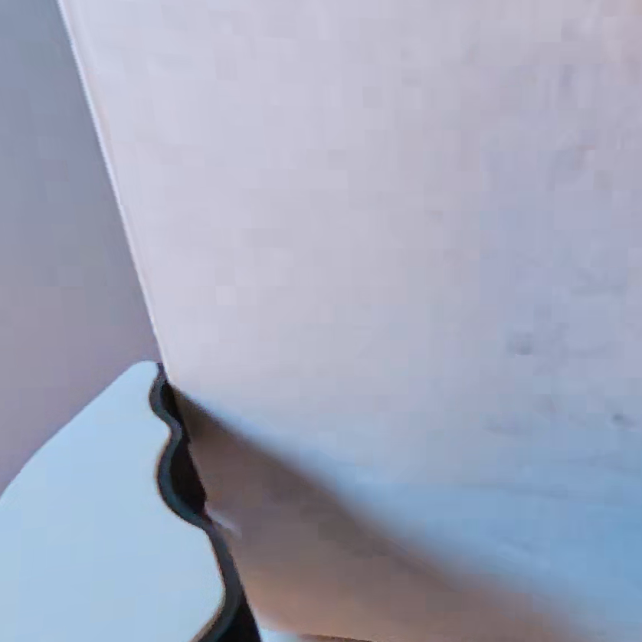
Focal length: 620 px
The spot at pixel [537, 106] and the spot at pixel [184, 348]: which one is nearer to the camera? the spot at pixel [537, 106]
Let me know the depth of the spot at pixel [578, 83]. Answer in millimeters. approximately 75 mm
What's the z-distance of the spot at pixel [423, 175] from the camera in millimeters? approximately 86 mm
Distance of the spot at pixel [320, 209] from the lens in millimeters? approximately 94 mm
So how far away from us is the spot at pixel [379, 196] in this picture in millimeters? approximately 90 mm
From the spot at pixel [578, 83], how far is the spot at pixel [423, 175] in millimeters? approximately 23 mm
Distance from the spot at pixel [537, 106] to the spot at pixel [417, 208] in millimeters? approximately 21 mm
